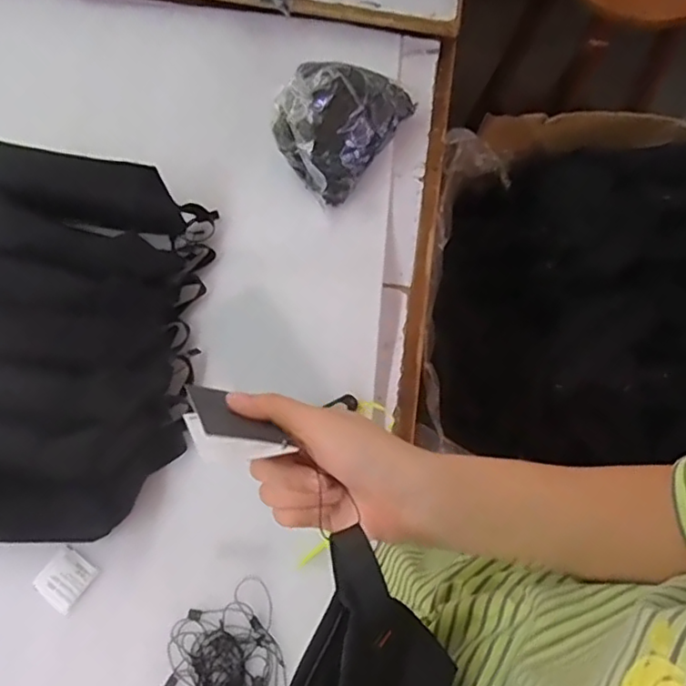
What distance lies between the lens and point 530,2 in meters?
1.57

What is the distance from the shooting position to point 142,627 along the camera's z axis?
1.638 feet

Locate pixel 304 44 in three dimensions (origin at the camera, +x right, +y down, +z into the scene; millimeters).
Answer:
(-44, -344, 700)

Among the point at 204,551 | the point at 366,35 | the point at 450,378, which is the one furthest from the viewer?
the point at 450,378

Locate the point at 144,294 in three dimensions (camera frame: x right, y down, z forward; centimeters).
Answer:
(-18.0, -4.4, 55.2)

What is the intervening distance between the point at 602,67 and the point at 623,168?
3.203 ft

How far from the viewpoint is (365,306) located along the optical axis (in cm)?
60.6

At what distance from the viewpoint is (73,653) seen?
1.597 feet

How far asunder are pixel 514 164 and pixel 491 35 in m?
0.88

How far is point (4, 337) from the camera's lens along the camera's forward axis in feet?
1.66

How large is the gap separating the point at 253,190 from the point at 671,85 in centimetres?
161.4

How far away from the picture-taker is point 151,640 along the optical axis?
496 mm

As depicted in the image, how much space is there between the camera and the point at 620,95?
1.78 meters

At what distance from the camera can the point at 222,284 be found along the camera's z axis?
2.003 ft

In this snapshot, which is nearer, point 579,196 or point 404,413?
point 404,413

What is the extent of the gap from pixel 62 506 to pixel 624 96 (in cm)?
188.0

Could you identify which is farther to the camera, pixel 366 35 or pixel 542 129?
pixel 542 129

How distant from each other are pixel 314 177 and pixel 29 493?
38.8cm

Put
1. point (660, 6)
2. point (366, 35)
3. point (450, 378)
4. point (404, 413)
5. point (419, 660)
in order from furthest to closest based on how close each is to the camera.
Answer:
point (660, 6) > point (450, 378) > point (366, 35) > point (404, 413) > point (419, 660)

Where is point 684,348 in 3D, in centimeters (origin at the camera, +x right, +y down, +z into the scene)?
(50.4, 0.9, 89.9)

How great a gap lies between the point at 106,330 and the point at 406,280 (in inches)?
11.50

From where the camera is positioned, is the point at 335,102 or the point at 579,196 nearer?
the point at 335,102

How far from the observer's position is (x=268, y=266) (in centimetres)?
62.3
